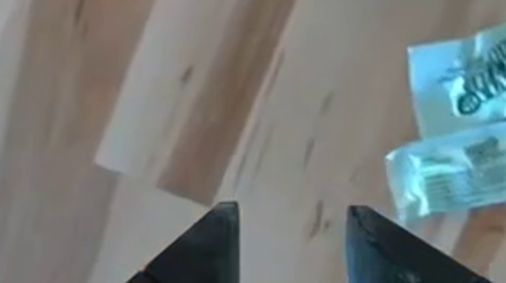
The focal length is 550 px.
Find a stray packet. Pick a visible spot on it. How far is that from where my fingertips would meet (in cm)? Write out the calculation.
Where the fingertips would meet: pixel (300, 234), depth ≈ 11.0 cm
Stray packet: pixel (488, 165), depth ≈ 19.2 cm
Forward = object depth - fingertip depth = 19.2 - 11.0 = 8.2 cm
Right of the fingertips ≈ 7.4 cm
Down from the fingertips ≈ -1.0 cm
Distance = √(forward² + right² + down²) = √(8.2² + 7.4² + (-1.0)²) = 11.1 cm
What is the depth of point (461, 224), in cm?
19.9
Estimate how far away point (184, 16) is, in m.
0.187
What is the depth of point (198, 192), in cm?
19.4
